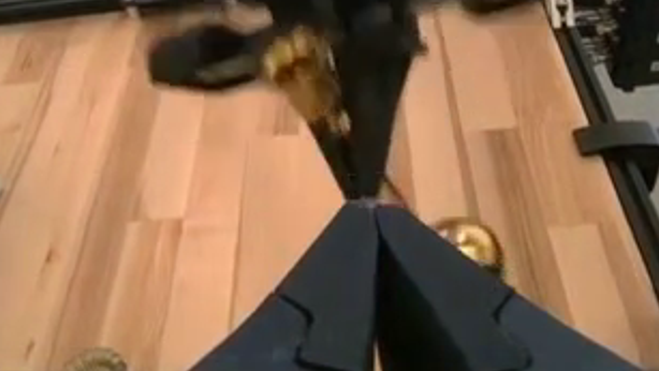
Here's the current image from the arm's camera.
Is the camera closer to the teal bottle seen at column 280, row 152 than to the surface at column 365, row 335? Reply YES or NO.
not visible
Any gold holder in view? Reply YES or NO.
YES
